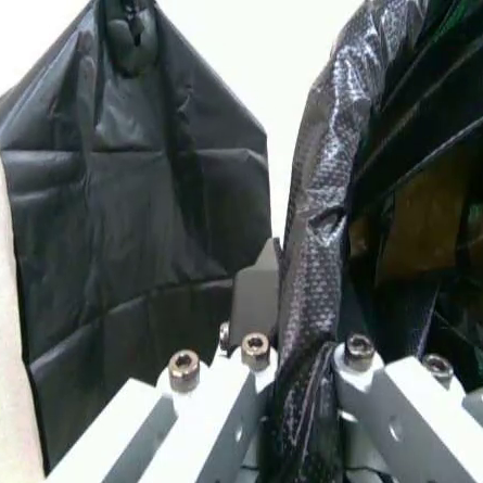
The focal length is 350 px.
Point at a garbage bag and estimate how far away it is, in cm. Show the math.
Position in the image: (135, 156)
Endpoints: (14, 242), (269, 208)
Span in the image = sqrt((269 - 14)**2 + (242 - 208)**2) = 257 px
Actual span ~ 25.0 cm
Depth = focal length * actual span / span in the image = 350 * 25.0 / 257 = 34.0 cm
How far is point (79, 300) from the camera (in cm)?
33.1
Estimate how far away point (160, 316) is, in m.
0.417
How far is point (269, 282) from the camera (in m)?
0.117
